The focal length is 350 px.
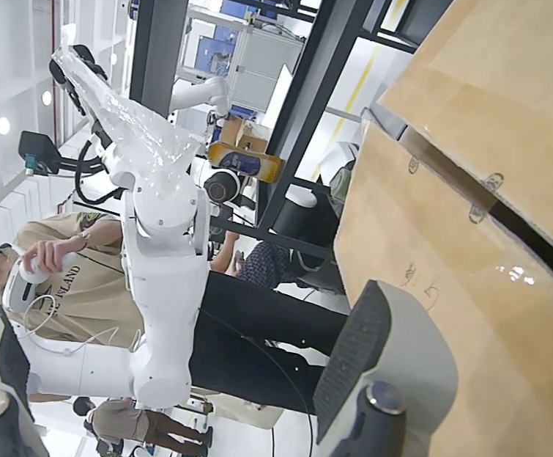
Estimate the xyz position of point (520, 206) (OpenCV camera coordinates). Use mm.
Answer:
(83, -6, 140)

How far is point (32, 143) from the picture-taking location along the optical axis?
390 millimetres

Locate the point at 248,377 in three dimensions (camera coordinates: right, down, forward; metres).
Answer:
(-0.078, 0.422, 0.937)

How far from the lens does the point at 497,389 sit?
0.137 metres

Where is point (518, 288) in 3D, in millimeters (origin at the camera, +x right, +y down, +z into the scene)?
(84, 22, 138)

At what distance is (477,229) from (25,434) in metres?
0.176

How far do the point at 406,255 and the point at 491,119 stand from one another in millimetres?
80

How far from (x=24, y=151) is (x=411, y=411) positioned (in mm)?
471

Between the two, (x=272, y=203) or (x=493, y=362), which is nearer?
(x=493, y=362)

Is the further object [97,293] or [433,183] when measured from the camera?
[97,293]

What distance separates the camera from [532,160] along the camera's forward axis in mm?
146

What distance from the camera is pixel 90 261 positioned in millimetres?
848

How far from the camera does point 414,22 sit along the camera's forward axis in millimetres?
1802

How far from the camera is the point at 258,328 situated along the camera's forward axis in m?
0.972

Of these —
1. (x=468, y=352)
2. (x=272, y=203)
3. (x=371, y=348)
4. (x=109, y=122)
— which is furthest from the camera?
(x=272, y=203)

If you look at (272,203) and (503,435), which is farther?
(272,203)

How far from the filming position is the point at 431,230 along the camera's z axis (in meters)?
0.201

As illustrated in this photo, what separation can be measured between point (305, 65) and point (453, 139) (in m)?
0.821

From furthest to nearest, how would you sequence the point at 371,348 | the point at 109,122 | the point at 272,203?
the point at 272,203, the point at 109,122, the point at 371,348

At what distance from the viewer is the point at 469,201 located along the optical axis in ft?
0.576

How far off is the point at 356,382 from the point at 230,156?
0.879 m

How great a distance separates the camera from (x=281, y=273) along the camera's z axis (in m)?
1.562
